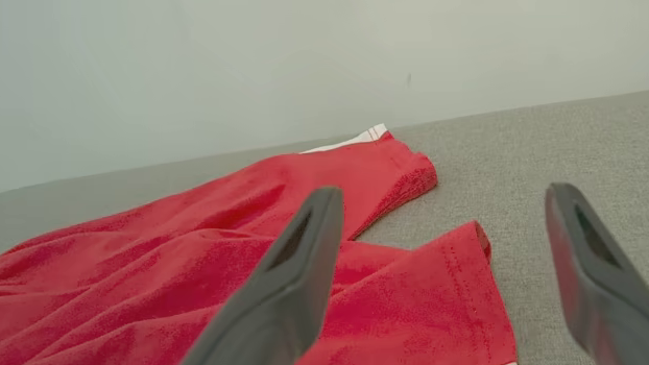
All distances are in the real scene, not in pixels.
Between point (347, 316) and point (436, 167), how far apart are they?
170 millimetres

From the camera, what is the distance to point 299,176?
0.407m

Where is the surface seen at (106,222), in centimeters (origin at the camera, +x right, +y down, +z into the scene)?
(-15.0, 2.9, 41.5)

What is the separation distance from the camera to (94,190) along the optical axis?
582 millimetres

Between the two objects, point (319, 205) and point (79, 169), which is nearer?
point (319, 205)

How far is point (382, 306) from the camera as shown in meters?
0.241

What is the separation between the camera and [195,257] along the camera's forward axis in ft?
0.965

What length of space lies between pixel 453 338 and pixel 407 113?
0.476 metres

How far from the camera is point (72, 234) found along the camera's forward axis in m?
0.397

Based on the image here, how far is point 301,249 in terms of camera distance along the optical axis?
0.095 m

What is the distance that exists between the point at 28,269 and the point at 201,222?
0.348 feet

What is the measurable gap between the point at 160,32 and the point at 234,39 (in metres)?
0.100

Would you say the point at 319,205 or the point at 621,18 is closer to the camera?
the point at 319,205

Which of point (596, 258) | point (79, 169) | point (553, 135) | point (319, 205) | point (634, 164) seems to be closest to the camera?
point (596, 258)

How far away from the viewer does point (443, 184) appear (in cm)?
35.6

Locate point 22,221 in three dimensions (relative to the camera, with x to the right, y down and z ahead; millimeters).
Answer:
(-274, 37, 558)

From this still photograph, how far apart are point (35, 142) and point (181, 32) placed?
32.8 centimetres

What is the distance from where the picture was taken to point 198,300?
287 millimetres

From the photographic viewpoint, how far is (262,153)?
541 mm

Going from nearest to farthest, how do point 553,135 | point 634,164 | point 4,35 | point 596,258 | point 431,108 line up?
point 596,258
point 634,164
point 553,135
point 431,108
point 4,35

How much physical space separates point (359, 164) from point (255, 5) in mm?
353

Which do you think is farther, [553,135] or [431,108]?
[431,108]

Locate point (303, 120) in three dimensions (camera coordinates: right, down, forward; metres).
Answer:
(-0.026, -0.084, 0.722)
